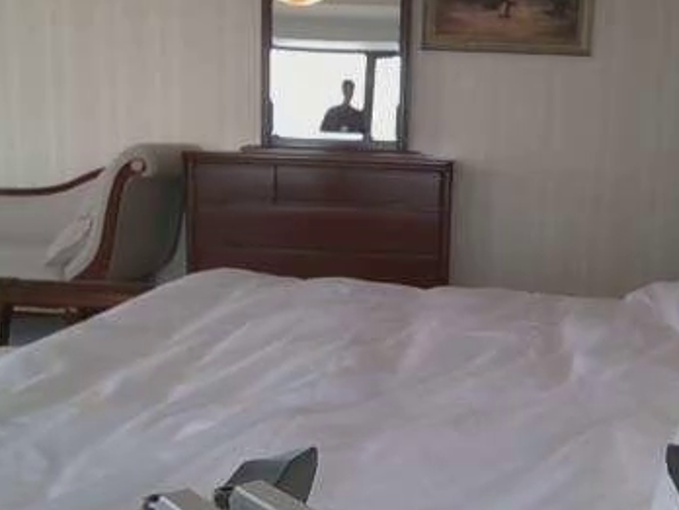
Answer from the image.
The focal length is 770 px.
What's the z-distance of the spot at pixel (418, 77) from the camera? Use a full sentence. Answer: The spot at pixel (418, 77) is at a depth of 3.66 m.
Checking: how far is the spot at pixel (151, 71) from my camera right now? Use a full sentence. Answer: The camera sees the spot at pixel (151, 71) at a depth of 3.86 m.
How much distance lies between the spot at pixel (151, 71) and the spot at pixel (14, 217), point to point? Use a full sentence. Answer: The estimated distance from the spot at pixel (14, 217) to the spot at pixel (151, 71) is 0.96 m.
